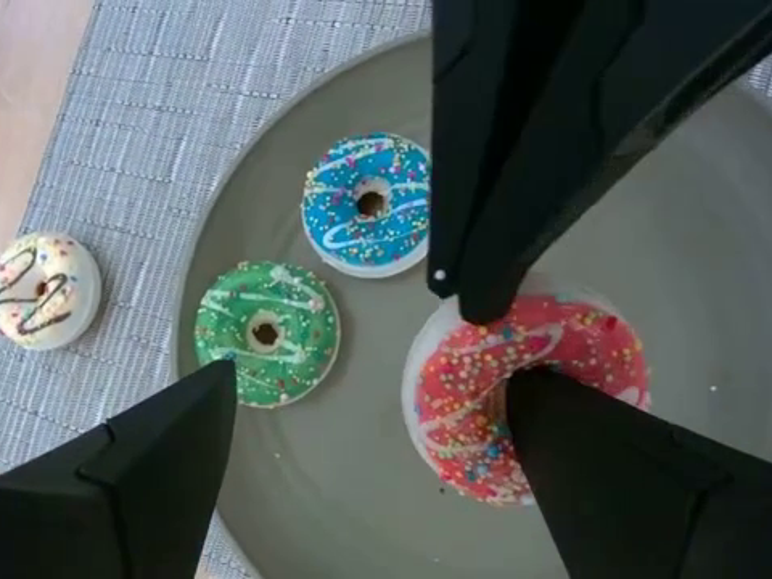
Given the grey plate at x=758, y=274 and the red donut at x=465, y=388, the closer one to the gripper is the red donut.
